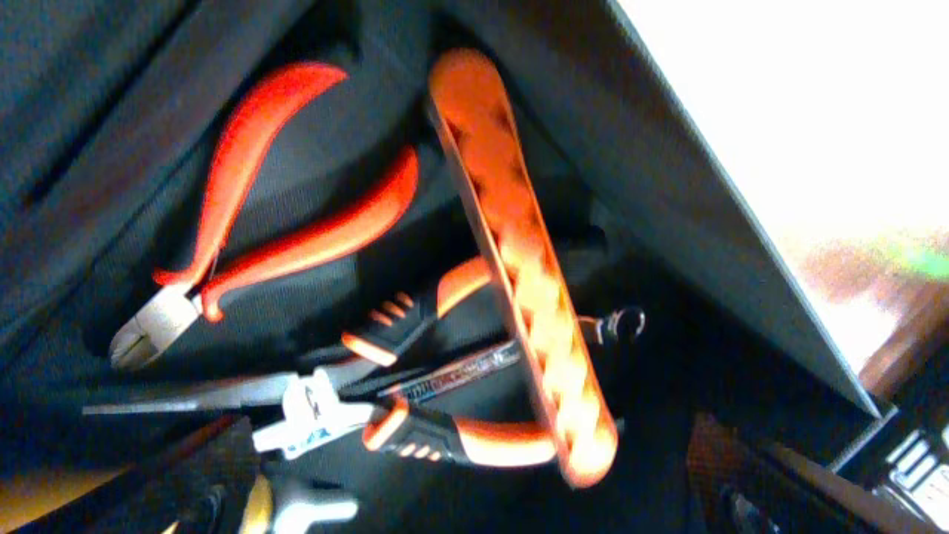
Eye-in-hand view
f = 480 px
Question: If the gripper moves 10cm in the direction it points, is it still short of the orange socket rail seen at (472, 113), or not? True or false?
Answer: False

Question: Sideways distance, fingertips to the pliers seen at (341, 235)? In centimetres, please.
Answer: Left 3.8cm

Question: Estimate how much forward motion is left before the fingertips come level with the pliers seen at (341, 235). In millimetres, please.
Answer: 59mm

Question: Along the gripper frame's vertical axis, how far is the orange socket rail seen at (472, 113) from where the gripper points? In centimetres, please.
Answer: Up 5.3cm

